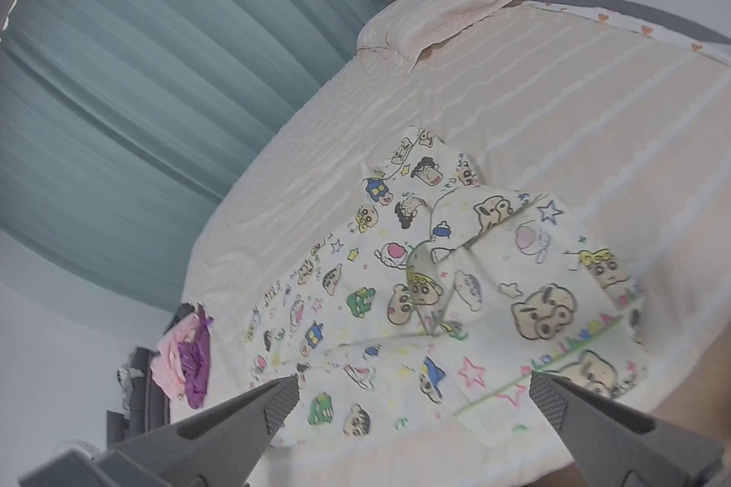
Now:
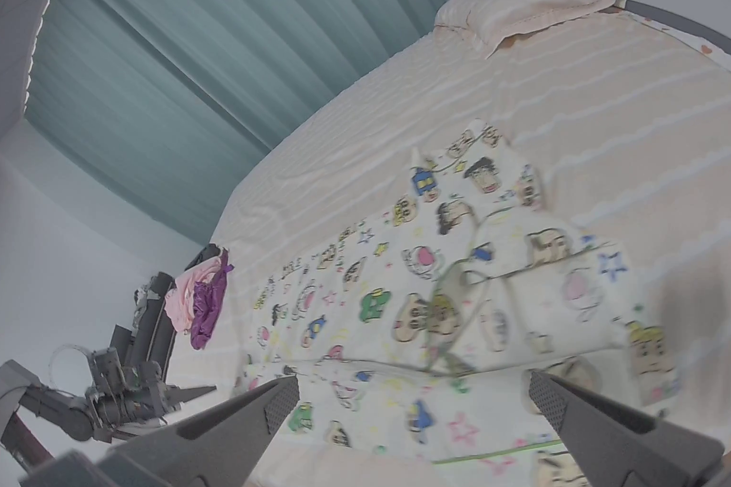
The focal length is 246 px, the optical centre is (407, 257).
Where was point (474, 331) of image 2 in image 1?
[455, 299]
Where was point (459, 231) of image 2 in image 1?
[418, 221]
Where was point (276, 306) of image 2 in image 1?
[266, 332]
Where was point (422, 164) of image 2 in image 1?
[372, 175]
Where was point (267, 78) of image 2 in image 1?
[206, 129]
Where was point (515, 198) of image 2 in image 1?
[457, 182]
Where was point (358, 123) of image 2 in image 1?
[305, 154]
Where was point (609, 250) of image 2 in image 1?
[544, 201]
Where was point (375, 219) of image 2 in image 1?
[341, 230]
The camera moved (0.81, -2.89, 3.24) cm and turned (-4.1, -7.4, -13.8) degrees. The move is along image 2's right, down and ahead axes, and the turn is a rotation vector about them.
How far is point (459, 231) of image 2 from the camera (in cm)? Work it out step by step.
In image 1: (418, 221)
Lens distortion: small
Without the rotation = (418, 221) rotated by (4.1, 7.4, 13.8) degrees = (461, 210)
Disparity in y = 210 − 231 = -21 px
Pixels from centre = 210 − 257 = -47 px
Depth = (focal length × move down − pixels from centre × move ahead) ÷ disparity = (246 × (-2.89) − (-47) × 3.24) ÷ (-21) = (-710.94 − (-152.28)) ÷ (-21) = -558.66 ÷ (-21) = 26.6 cm
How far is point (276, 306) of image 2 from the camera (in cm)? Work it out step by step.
In image 1: (266, 332)
Lens distortion: too large to triangulate
Estimated depth ≈ 42.7 cm
